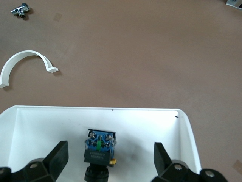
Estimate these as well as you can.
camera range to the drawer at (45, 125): 222 millimetres.
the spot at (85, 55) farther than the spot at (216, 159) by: 91 millimetres.
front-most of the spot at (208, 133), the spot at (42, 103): The spot at (208, 133).
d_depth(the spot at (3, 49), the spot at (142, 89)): 76 millimetres.
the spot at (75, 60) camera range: 467 millimetres.
